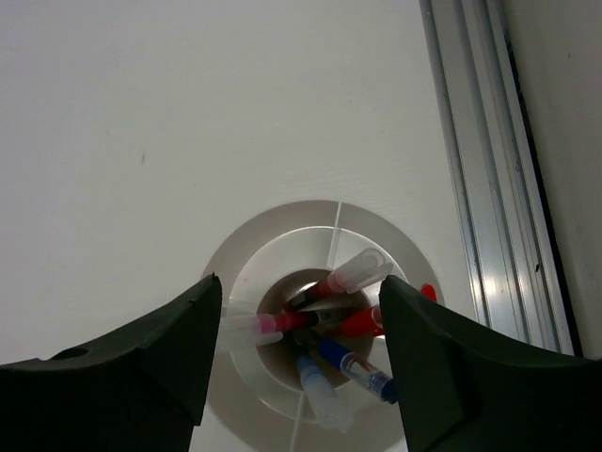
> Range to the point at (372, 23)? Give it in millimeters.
Estimated at 348 mm.
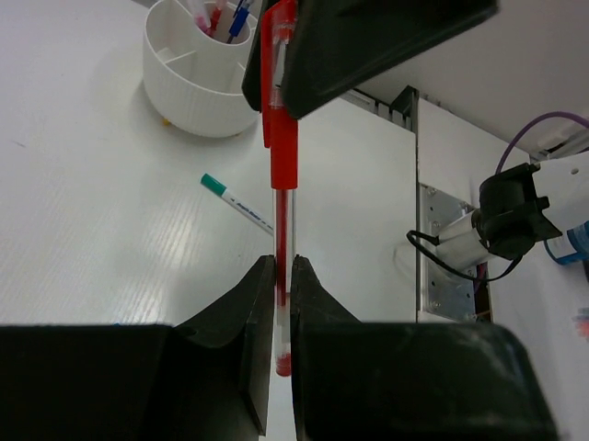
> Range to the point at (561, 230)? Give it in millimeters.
Estimated at 366 mm.
